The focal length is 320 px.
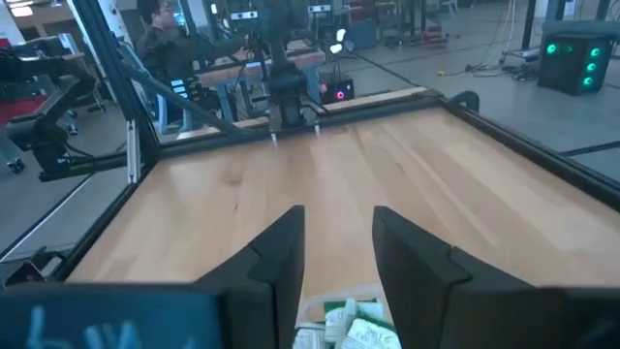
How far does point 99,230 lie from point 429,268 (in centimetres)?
61.8

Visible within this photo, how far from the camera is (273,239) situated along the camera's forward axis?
0.250 feet

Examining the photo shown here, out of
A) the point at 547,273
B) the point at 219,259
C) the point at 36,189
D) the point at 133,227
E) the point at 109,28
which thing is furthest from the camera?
the point at 36,189

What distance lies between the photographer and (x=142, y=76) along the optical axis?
2.302 feet

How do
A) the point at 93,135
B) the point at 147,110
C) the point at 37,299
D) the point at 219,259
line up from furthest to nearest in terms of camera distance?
1. the point at 93,135
2. the point at 147,110
3. the point at 219,259
4. the point at 37,299

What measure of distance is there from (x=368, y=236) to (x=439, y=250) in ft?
1.15

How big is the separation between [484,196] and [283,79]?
47.9 centimetres

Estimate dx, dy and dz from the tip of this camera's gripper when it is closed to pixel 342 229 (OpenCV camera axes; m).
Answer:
(0.034, 0.057, 0.326)

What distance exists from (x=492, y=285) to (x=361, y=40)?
5.05 metres

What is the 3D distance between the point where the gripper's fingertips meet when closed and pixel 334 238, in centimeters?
31.8

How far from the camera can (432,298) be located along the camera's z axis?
0.07 m

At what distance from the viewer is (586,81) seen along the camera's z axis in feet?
9.65

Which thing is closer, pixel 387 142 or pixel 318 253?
pixel 318 253

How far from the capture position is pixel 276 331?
2.39 inches

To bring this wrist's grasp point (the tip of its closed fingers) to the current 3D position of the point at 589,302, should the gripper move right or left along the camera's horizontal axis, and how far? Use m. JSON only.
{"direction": "right", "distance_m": 0.020}

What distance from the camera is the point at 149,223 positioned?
53.0 cm

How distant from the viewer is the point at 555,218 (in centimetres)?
38.3

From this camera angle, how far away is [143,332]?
0.04 metres

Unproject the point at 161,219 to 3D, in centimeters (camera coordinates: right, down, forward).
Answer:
(-25.3, 7.7, 53.4)

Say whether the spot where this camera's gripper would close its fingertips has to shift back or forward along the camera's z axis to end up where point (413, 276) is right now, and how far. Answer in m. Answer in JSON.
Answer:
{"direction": "back", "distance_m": 0.035}

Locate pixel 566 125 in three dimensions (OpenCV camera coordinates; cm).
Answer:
(207.1, -39.6, 251.3)

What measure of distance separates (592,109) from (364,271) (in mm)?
3391

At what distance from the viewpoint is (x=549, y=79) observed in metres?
3.23

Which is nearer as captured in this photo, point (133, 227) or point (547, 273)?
point (547, 273)

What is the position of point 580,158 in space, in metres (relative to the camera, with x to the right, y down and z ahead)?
(1.820, -0.108, 2.090)

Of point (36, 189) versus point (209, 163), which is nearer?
point (209, 163)

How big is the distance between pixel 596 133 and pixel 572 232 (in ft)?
8.94
